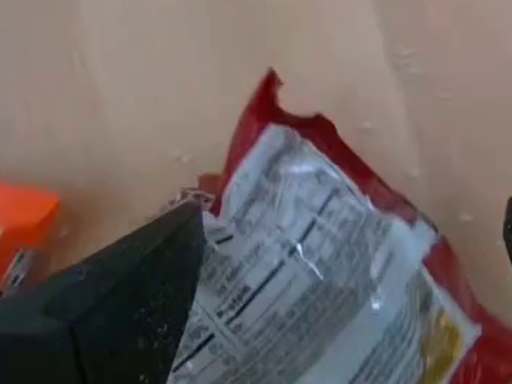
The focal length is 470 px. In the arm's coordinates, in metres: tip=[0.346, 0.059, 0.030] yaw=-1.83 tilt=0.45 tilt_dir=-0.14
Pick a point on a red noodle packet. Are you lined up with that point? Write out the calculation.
Red noodle packet: at (320, 278)
Spot straight below the gripper: (357, 226)
Error right in the image ≈ -0.008 m
Error up in the image ≈ -0.012 m
Image right, in the arm's axes = (cos(yaw), sin(yaw)) = (cos(-1.83), sin(-1.83)) = (-0.256, -0.967)
Image up, in the arm's axes = (-sin(yaw), cos(yaw)) = (0.967, -0.256)
Move = error right × image right + error up × image up = -0.008 × (-0.256, -0.967) + (-0.012) × (0.967, -0.256) = (-0.010, 0.011) m
Target = tip + move = (0.346, 0.059) + (-0.010, 0.011) = (0.336, 0.070) m
Length of the move = √((-0.010)² + 0.011²) = 0.015 m
Lined up (within 0.02 m)? 0.015 < 0.02, so yes
